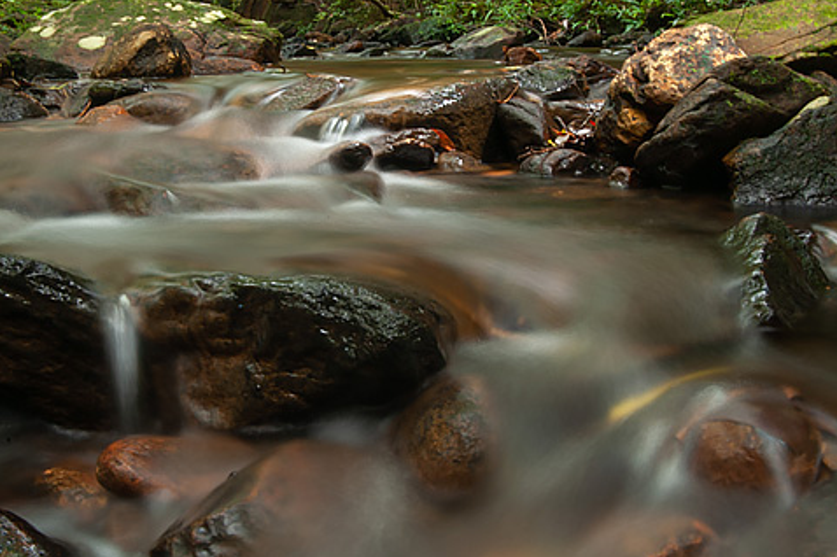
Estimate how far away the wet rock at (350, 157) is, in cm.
462.1
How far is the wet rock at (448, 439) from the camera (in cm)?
204.9
